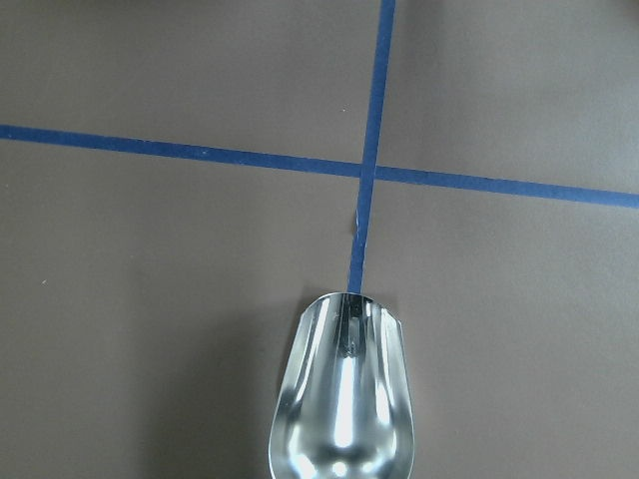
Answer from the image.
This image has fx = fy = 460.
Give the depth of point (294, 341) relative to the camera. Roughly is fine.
It's roughly 34 centimeters from the lens.

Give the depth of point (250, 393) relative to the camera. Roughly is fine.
It's roughly 34 centimeters from the lens.

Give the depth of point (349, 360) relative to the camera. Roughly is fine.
It's roughly 32 centimeters from the lens.

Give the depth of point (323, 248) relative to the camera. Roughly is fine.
It's roughly 34 centimeters from the lens.

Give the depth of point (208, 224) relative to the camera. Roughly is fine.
It's roughly 33 centimeters from the lens.

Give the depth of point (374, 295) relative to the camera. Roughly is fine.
It's roughly 34 centimeters from the lens.

